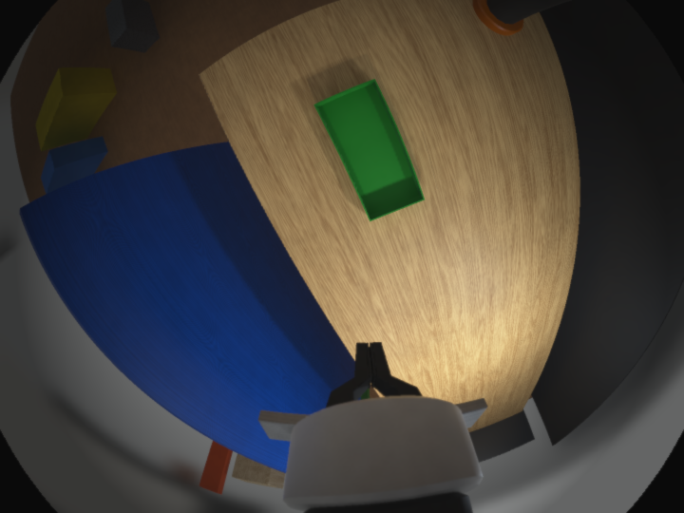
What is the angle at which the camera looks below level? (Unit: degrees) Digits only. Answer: 61
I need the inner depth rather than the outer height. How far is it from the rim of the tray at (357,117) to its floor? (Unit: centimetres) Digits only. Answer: 2.2
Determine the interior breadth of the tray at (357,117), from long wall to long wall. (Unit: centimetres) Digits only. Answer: 8.3
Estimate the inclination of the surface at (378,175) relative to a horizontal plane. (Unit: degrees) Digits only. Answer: 0
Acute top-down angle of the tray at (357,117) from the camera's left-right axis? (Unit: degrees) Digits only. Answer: 65
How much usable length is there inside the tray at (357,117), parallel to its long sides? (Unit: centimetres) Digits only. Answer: 17.9
